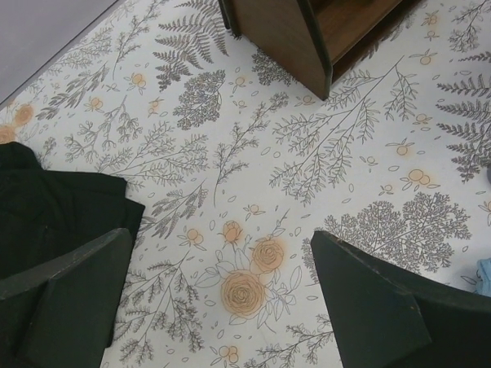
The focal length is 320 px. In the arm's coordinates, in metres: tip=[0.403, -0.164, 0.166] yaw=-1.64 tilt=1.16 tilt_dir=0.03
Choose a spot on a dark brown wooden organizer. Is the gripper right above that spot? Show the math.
Dark brown wooden organizer: pixel (316, 38)
Spot straight below the gripper: (261, 261)
Gap right in the picture ≈ 0.056 m
Gap up in the picture ≈ 0.155 m
Picture right, in the arm's axes = (cos(yaw), sin(yaw)) = (cos(-1.64), sin(-1.64)) = (-0.069, -0.998)
Picture up, in the arm's axes = (-sin(yaw), cos(yaw)) = (0.998, -0.069)
Move = gap right × picture right + gap up × picture up = 0.056 × (-0.069, -0.998) + 0.155 × (0.998, -0.069) = (0.151, -0.067) m
New position = tip + move = (0.403, -0.164) + (0.151, -0.067) = (0.554, -0.231) m
Length of the move = √(0.151² + (-0.067)²) = 0.165 m
Lined up (within 0.02 m)? 0.165 ≥ 0.02, so no
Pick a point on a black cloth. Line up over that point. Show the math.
Black cloth: pixel (33, 213)
Spot straight below the gripper: (261, 261)
Gap right in the picture ≈ -0.238 m
Gap up in the picture ≈ 0.052 m
Picture right, in the arm's axes = (cos(yaw), sin(yaw)) = (cos(-1.64), sin(-1.64)) = (-0.069, -0.998)
Picture up, in the arm's axes = (-sin(yaw), cos(yaw)) = (0.998, -0.069)
Move = gap right × picture right + gap up × picture up = -0.238 × (-0.069, -0.998) + 0.052 × (0.998, -0.069) = (0.068, 0.234) m
New position = tip + move = (0.403, -0.164) + (0.068, 0.234) = (0.471, 0.070) m
Length of the move = √(0.068² + 0.234²) = 0.244 m
Lined up before the move (within 0.02 m)? 0.244 ≥ 0.02, so no
